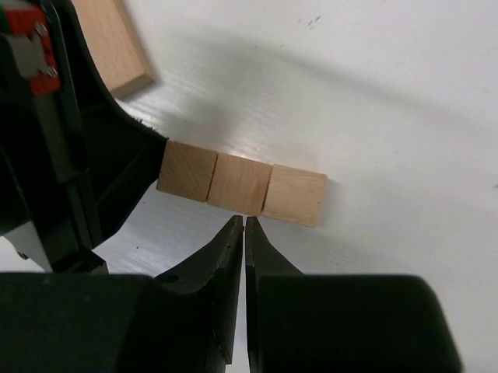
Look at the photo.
- The brown block at (x=241, y=179) — how wide is it in reality?
[A] 0.030 metres
[B] 0.065 metres
[C] 0.144 metres
[D] 0.014 metres
- [A]
- Tell me the distance from the viewpoint to the brown block at (x=241, y=179).
[A] 0.166 metres
[B] 0.347 metres
- [A]
